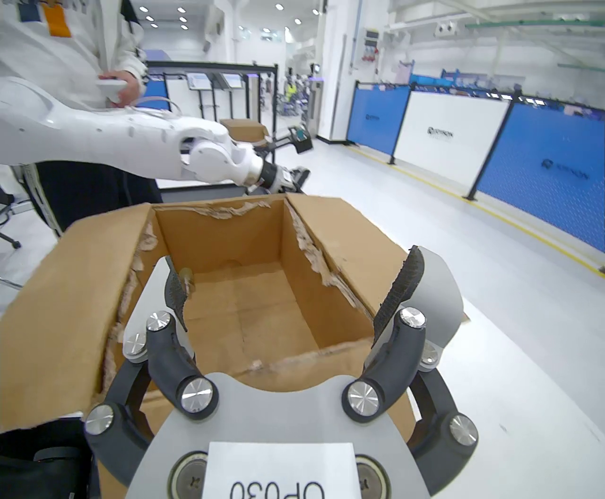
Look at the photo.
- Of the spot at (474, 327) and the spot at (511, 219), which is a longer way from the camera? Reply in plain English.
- Of the spot at (474, 327) and the spot at (511, 219), the one with the larger depth is the spot at (511, 219).
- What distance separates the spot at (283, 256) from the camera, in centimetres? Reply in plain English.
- The depth of the spot at (283, 256) is 47.0cm.
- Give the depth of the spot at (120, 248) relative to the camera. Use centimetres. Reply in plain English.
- The camera is separated from the spot at (120, 248) by 28.4cm.
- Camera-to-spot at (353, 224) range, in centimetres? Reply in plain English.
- The picture puts the spot at (353, 224) at a depth of 35.4cm.
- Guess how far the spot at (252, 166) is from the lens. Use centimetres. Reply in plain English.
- The camera sees the spot at (252, 166) at a depth of 45.1cm.
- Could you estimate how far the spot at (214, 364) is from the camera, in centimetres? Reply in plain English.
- Relative to the camera, the spot at (214, 364) sits at a depth of 32.7cm.
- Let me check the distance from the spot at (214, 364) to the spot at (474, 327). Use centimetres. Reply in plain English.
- Measured point to point, the spot at (214, 364) and the spot at (474, 327) are 45.4cm apart.
